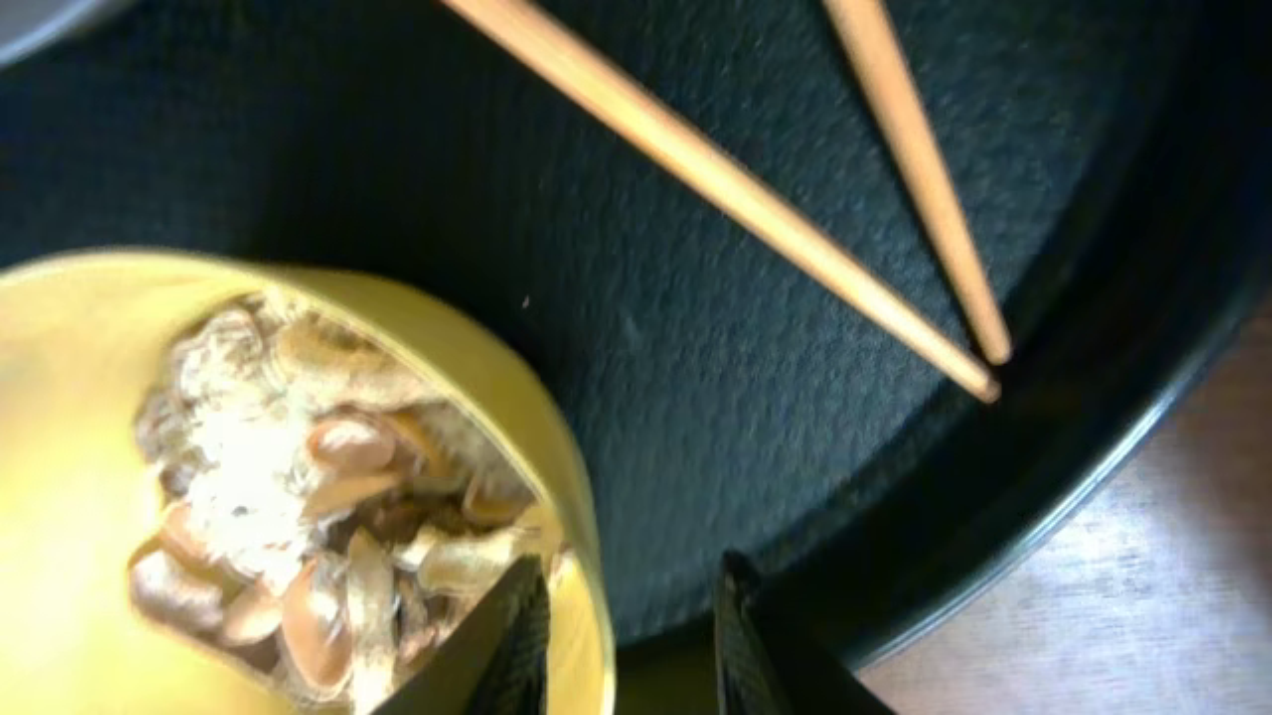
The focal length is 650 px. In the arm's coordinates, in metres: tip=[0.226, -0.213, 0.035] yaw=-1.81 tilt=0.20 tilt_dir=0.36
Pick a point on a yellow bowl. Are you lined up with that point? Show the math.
Yellow bowl: at (60, 507)
Going straight down, the gripper lands at: (656, 459)
Offset right in the image ≈ -0.113 m
Offset up in the image ≈ -0.005 m
Image right, in the arm's axes = (cos(yaw), sin(yaw)) = (cos(-1.81), sin(-1.81)) = (-0.237, -0.972)
Image up, in the arm's axes = (-sin(yaw), cos(yaw)) = (0.972, -0.237)
Move = offset right * image right + offset up * image up = -0.113 * (-0.237, -0.972) + (-0.005) * (0.972, -0.237) = (0.022, 0.111) m
Goal = tip + move = (0.226, -0.213) + (0.022, 0.111) = (0.248, -0.102) m
Length of the move = sqrt(0.022^2 + 0.111^2) = 0.113 m
Lined up (within 0.02 m)? 0.113 >= 0.02, so no
